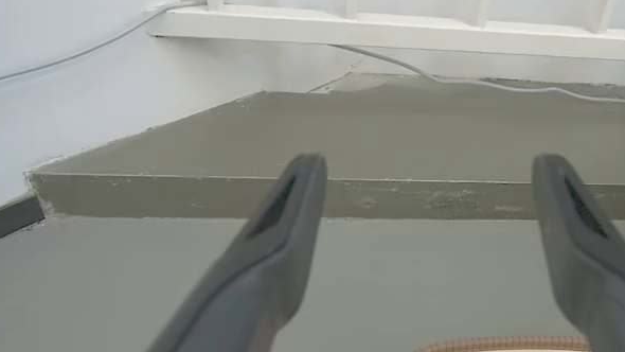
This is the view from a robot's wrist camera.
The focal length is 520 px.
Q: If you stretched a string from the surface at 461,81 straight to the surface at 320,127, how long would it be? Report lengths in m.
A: 0.313 m
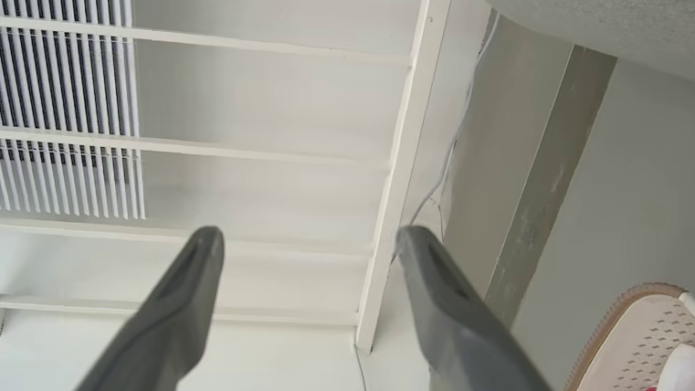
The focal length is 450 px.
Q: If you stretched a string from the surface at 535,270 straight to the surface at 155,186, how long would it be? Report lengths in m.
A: 0.854 m
